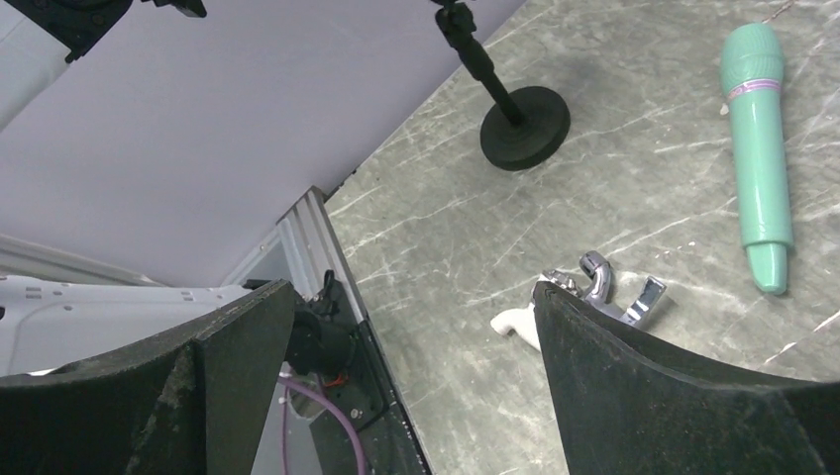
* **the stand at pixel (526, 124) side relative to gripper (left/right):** right
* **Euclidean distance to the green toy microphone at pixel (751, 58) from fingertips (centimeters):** 39
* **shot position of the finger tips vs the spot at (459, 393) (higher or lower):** higher
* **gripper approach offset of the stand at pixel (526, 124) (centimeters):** 34
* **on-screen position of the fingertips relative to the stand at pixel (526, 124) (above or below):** below
